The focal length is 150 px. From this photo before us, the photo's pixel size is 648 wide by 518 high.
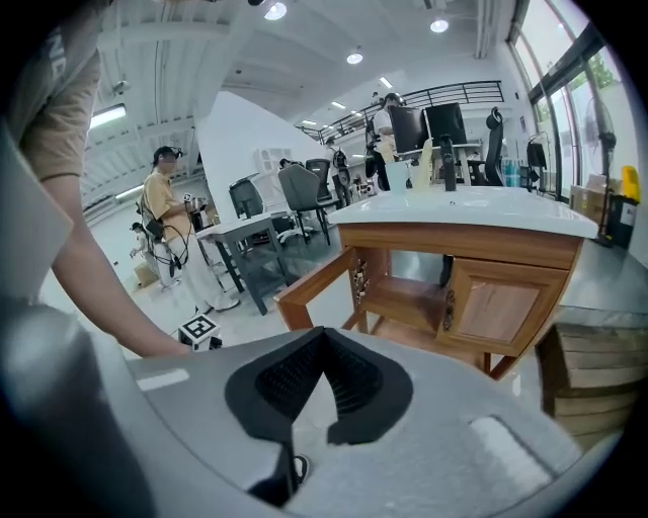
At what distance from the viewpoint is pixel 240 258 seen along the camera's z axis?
1.024 m

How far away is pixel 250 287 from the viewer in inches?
43.38

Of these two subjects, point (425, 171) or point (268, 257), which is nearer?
point (425, 171)

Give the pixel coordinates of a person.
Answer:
(161, 217)

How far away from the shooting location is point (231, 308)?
1.370 m

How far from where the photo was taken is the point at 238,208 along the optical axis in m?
2.208

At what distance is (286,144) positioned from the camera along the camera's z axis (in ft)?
11.245

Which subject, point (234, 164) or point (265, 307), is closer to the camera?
point (265, 307)

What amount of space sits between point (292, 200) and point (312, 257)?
0.589m

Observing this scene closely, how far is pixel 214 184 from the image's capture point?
2018mm

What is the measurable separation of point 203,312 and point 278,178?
60.67 inches

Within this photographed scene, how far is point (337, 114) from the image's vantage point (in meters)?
4.894

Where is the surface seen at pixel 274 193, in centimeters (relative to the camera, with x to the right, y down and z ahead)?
(-54.3, -69.0, 161.0)

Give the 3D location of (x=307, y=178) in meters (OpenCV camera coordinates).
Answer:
(-0.137, -0.657, 1.227)

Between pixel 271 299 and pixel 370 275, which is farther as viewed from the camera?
pixel 271 299

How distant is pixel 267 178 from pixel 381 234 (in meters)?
1.548

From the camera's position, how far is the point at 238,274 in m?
1.668

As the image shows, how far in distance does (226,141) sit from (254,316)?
3095mm
